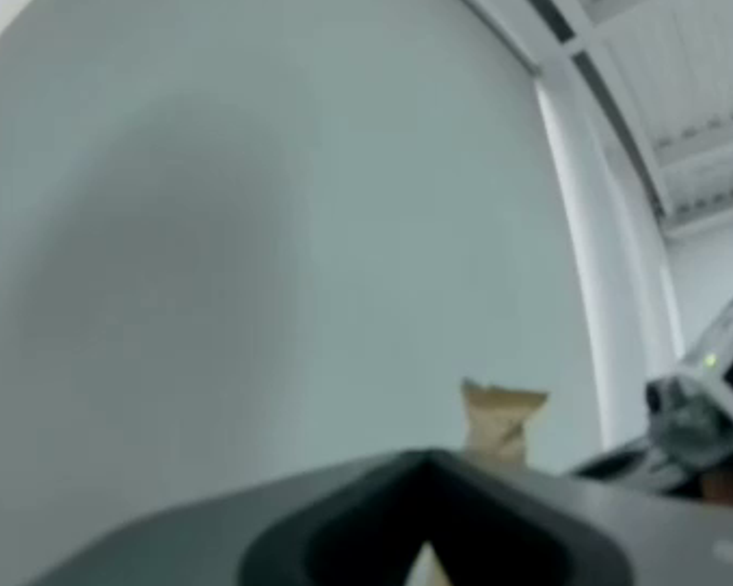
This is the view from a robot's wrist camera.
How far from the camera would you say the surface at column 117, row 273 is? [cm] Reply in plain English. Roughly 26 centimeters from the viewpoint.
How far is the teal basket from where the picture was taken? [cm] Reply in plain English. I don't see a teal basket.
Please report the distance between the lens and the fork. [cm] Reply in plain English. I can't tell, because I don't see any fork.
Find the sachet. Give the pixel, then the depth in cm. column 500, row 427, 15 centimeters
